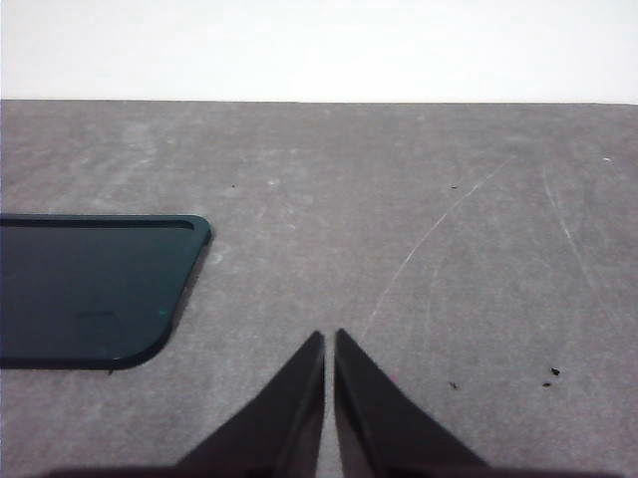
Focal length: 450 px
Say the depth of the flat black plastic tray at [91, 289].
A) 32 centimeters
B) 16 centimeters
A
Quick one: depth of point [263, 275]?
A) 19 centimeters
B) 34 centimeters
B
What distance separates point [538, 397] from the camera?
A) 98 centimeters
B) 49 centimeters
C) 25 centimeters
C
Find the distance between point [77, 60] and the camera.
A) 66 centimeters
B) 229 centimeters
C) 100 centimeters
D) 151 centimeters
A
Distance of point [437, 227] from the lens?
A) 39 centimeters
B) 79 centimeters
A
